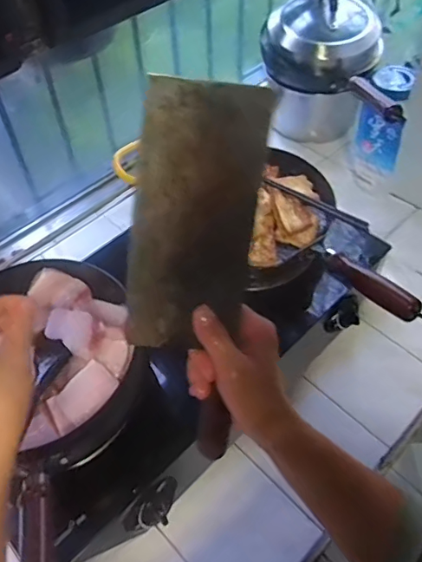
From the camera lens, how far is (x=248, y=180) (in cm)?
35.1

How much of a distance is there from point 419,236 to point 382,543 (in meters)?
0.665

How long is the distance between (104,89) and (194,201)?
2.401 feet

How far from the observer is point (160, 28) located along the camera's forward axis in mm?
1009

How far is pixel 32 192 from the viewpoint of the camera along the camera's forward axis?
38.65 inches

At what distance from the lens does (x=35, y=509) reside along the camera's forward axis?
472 millimetres

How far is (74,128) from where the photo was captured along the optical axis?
98.9 cm

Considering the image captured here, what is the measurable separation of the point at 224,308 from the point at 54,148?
723 mm

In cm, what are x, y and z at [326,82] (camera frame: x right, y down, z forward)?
(23.1, -39.8, 101.0)

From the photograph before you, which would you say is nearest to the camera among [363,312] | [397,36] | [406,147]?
[363,312]

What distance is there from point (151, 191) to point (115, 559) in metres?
0.509

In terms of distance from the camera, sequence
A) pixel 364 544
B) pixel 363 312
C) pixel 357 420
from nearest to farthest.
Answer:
pixel 364 544, pixel 357 420, pixel 363 312

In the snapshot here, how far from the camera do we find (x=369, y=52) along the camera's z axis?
1.012 m

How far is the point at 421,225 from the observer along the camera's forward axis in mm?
963

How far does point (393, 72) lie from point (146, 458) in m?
0.854

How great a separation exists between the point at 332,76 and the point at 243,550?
2.781 ft

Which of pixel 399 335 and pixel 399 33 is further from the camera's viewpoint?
pixel 399 33

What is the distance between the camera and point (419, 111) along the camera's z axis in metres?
0.868

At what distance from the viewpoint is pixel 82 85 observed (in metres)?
0.953

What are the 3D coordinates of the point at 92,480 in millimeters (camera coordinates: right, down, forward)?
(-176, 295, 762)

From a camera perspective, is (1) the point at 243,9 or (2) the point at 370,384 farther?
(1) the point at 243,9

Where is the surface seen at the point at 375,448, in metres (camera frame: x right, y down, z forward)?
(0.233, 0.237, 0.738)

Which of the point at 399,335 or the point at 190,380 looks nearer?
the point at 190,380
